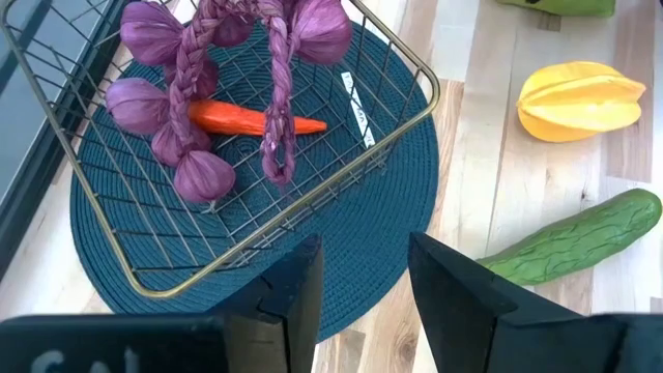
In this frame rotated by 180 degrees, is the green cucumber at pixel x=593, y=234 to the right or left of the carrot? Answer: Left
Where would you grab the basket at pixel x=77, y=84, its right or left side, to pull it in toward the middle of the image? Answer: Right
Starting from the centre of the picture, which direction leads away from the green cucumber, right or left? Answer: Left
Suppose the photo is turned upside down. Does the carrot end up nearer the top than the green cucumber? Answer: No
